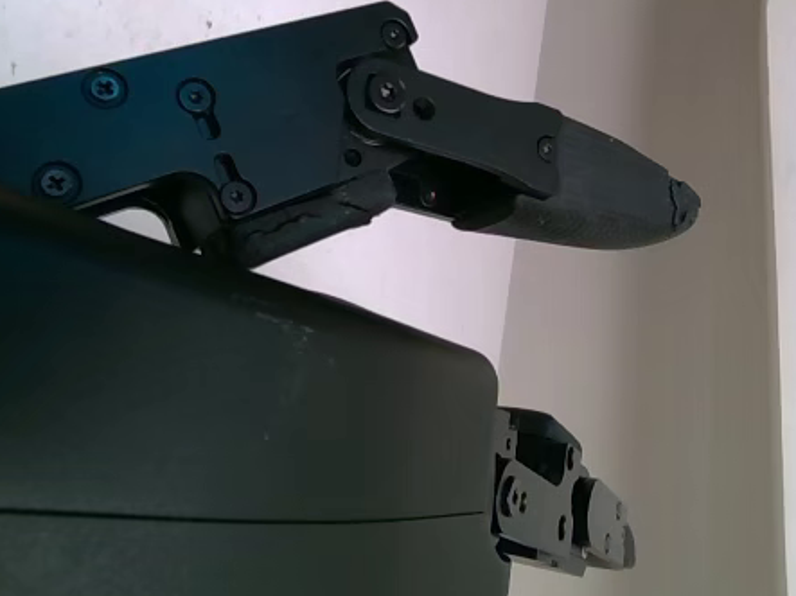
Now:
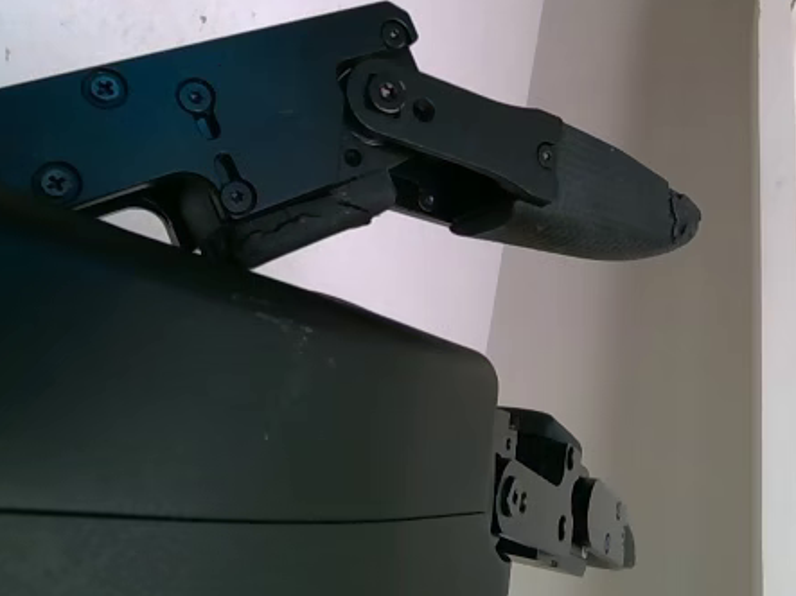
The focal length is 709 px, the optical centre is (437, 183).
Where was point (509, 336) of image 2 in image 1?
[522, 337]
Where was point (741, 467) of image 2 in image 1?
[761, 460]
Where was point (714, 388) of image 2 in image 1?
[731, 381]
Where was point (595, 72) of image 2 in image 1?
[602, 65]
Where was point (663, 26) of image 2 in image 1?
[669, 16]
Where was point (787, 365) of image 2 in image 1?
out of view
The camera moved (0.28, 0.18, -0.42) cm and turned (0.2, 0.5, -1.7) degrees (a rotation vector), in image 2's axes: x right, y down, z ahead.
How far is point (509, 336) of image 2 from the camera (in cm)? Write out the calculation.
Same point in image 1: (522, 337)
Lens distortion: small
Without the rotation = (522, 337) rotated by (-0.2, -0.5, 1.7) degrees = (511, 342)
Parallax in y = 342 - 336 = 6 px, too small to triangulate
Depth by eye ~ 75.4 cm
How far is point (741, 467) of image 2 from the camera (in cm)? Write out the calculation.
Same point in image 1: (761, 460)
Lens distortion: small
Without the rotation = (761, 460) rotated by (-0.2, -0.5, 1.7) degrees = (746, 471)
Parallax in x = 746 - 741 = 5 px, too small to triangulate
Depth by eye ~ 66.0 cm
